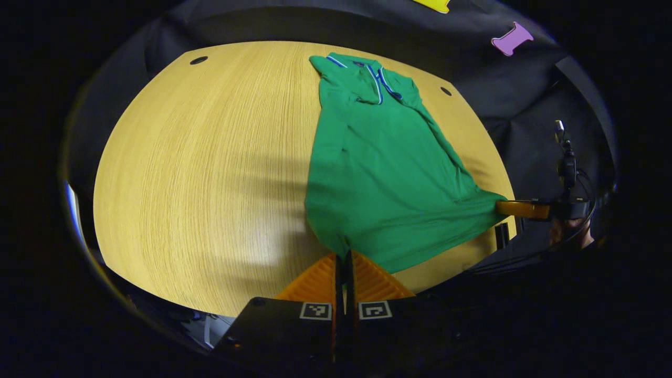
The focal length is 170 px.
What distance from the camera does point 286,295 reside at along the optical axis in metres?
0.084

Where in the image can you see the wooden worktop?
[210,168]

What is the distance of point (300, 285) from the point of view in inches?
3.78
